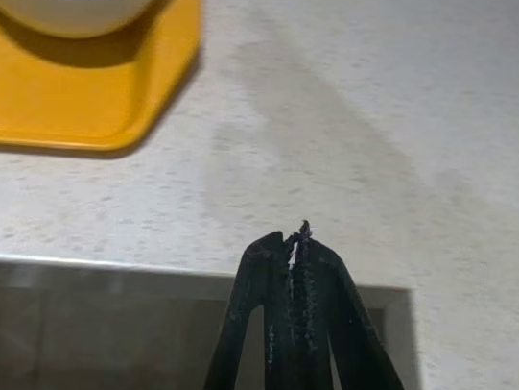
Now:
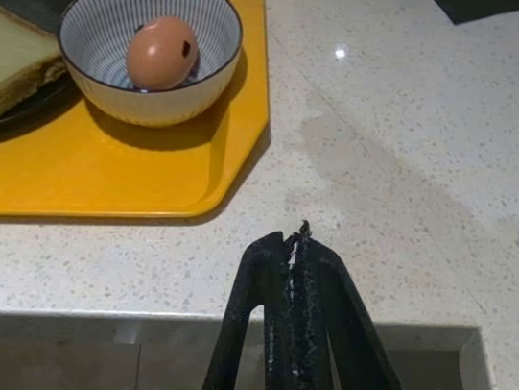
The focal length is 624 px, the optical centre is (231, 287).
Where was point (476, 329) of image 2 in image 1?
[406, 292]
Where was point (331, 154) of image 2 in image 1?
[268, 86]
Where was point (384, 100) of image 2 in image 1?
[329, 28]
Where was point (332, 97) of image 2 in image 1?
[273, 19]
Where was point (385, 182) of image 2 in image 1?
[324, 124]
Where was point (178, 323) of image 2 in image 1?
[93, 272]
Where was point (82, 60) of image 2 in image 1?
out of view
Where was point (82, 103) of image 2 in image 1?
out of view
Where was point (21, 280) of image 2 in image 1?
out of view
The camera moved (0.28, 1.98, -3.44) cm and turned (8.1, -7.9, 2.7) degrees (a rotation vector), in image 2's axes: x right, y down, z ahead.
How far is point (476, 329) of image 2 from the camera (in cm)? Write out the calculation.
Same point in image 1: (406, 292)
Lens distortion: small
Without the rotation = (406, 292) rotated by (-8.1, 7.9, -2.7) degrees = (508, 373)
Parallax in y = 373 - 329 = 44 px
Pixels from centre = 373 - 287 = 86 px
Depth = (focal length * move down - pixels from centre * move ahead) / parallax = (624 * 1.98 - 86 * (-3.44)) / 44 = (1235.52 - (-295.84)) / 44 = 1531.36 / 44 = 34.8 cm
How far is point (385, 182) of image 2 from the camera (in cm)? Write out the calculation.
Same point in image 1: (324, 124)
Lens distortion: small
Without the rotation = (324, 124) rotated by (-8.1, 7.9, -2.7) degrees = (405, 206)
Parallax in y = 206 - 182 = 24 px
Pixels from centre = 206 - 287 = -81 px
Depth = (focal length * move down - pixels from centre * move ahead) / parallax = (624 * 1.98 - (-81) * (-3.44)) / 24 = (1235.52 - 278.64) / 24 = 956.88 / 24 = 39.9 cm
